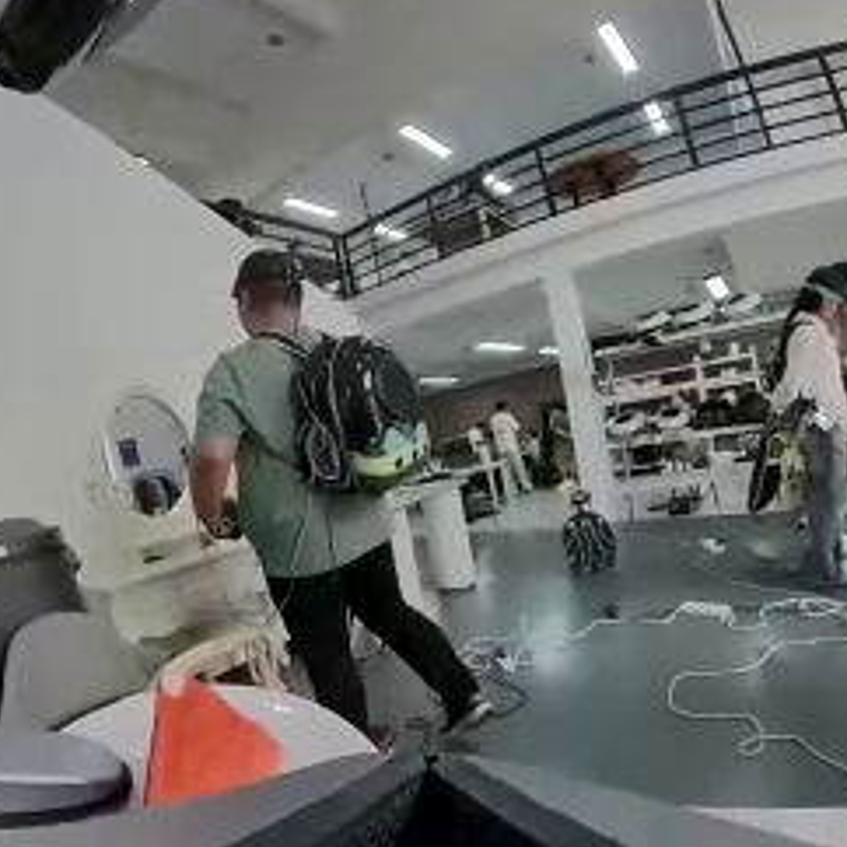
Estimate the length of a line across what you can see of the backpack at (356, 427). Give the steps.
True size ≈ 42.4 cm
Endpoints: (340, 338), (368, 490)
Apparent size = √((368 − 340)² + (490 − 338)²) = 155 px
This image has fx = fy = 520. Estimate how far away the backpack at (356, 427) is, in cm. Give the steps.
Depth = focal length × true size ÷ apparent size = 520 × 42.4 ÷ 155 = 142.2 cm
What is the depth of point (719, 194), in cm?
347.0
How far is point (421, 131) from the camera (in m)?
6.32
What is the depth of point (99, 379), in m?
2.12
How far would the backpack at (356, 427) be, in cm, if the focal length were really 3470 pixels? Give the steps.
Depth = focal length × true size ÷ apparent size = 3470 × 42.4 ÷ 155 = 949.2 cm
